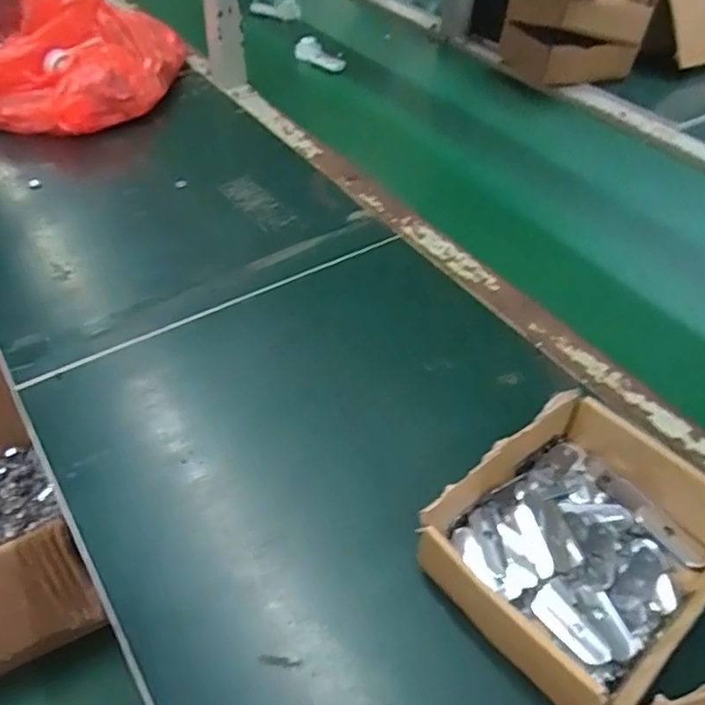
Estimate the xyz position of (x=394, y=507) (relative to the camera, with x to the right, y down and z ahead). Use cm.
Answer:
(3.0, 10.9, 43.4)

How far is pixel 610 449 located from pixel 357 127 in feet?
2.253

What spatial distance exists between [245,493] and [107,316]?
0.758 feet

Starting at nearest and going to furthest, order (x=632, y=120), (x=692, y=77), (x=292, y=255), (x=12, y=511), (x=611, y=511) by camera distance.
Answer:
(x=611, y=511) < (x=292, y=255) < (x=632, y=120) < (x=692, y=77) < (x=12, y=511)

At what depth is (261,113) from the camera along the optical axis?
86.9cm

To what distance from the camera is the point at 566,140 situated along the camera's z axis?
866 mm

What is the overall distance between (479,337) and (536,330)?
6.0cm

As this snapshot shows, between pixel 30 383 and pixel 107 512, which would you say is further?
pixel 30 383

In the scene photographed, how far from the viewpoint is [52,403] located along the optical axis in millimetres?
494

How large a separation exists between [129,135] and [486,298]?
0.507 m

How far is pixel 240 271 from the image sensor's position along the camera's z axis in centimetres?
61.0

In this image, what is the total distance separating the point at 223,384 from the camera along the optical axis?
506 mm

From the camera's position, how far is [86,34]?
0.813m

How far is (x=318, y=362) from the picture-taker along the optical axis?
1.724 ft

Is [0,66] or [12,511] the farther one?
[12,511]

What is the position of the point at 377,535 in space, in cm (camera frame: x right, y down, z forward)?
(1.7, 12.5, 42.1)

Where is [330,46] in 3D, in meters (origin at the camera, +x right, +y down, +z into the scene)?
(-0.035, -0.485, 0.996)

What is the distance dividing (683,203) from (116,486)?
71.2 centimetres

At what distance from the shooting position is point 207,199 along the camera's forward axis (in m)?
0.701

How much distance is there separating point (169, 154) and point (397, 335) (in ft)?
1.332

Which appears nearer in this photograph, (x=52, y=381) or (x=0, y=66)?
(x=52, y=381)

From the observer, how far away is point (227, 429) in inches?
18.82

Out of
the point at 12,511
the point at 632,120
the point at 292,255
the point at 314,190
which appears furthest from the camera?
the point at 12,511
